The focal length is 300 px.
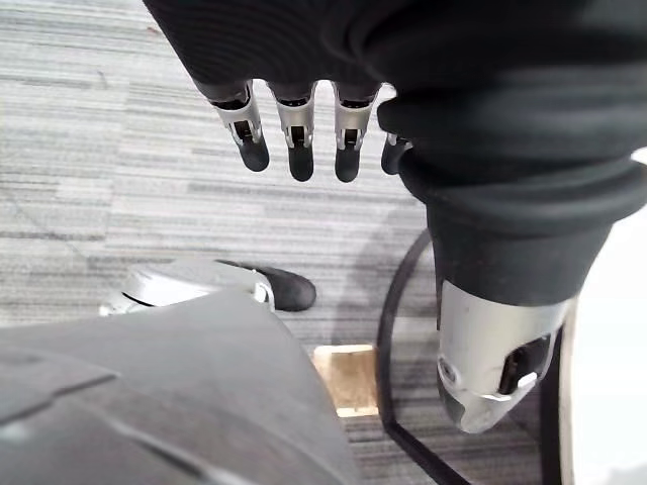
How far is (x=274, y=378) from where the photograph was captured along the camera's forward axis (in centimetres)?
14.9

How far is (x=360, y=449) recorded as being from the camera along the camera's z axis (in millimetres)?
523

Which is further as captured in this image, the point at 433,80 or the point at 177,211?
the point at 177,211

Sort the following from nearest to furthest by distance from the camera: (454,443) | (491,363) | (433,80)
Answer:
(433,80), (491,363), (454,443)

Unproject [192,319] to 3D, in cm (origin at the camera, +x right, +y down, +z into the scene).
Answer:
(-8.0, 3.9, 17.6)

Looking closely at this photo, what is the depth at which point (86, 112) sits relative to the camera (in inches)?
22.00

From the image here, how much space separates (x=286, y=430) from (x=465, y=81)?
130mm

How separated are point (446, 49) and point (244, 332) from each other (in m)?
0.168

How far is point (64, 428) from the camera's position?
3.58 inches

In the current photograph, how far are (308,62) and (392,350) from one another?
0.543 meters

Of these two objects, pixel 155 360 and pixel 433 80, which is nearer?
pixel 433 80

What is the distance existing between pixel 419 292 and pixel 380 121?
54.2 centimetres

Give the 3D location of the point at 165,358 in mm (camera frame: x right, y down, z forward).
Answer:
(-74, 47, 136)

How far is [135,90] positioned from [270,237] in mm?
378

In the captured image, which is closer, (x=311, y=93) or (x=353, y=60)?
(x=353, y=60)

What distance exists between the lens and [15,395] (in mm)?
95

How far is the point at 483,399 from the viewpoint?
0.094 meters

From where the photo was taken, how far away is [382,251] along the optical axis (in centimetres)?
58.9

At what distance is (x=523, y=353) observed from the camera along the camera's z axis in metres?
0.081

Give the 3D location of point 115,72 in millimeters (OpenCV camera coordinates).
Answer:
(-409, -339, 578)

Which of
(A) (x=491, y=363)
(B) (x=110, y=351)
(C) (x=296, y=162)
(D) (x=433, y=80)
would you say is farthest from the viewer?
(C) (x=296, y=162)

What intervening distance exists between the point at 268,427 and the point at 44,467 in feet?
0.217

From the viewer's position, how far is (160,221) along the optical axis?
544mm
